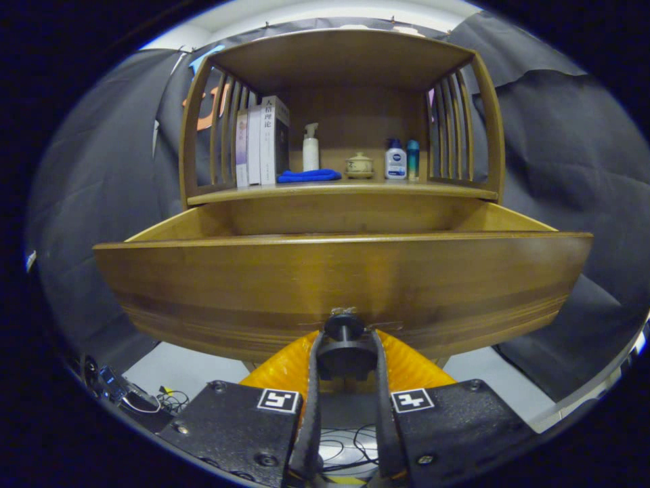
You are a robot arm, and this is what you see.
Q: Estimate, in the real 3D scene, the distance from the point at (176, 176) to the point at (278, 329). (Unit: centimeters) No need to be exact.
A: The actual distance between the point at (176, 176) and the point at (278, 329) is close to 108 cm.
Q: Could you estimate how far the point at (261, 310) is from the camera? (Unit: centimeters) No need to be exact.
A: The point at (261, 310) sits 14 cm from the camera.
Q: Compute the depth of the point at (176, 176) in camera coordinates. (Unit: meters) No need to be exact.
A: Along the camera's viewing axis, the point at (176, 176) is 0.83 m out.
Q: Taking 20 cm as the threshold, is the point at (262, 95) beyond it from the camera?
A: Yes.
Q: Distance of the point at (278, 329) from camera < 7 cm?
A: No.
